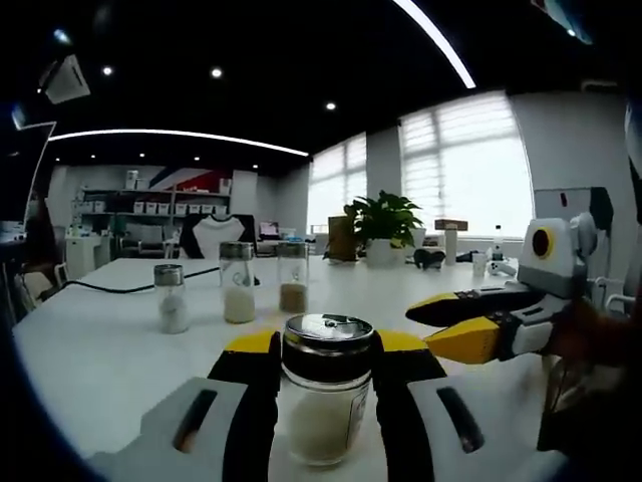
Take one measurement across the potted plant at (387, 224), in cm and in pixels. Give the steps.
Actual span ≈ 29.5 cm
Edge pixels: (356, 238), (412, 214)
Apparent span = √((412 − 356)² + (238 − 214)²) = 61 px
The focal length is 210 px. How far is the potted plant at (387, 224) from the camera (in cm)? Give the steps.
Depth = focal length × actual span ÷ apparent span = 210 × 29.5 ÷ 61 = 101.6 cm
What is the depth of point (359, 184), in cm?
338.7
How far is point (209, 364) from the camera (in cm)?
16.6
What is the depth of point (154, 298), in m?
0.305
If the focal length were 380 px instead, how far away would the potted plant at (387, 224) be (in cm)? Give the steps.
Depth = focal length × actual span ÷ apparent span = 380 × 29.5 ÷ 61 = 183.8 cm
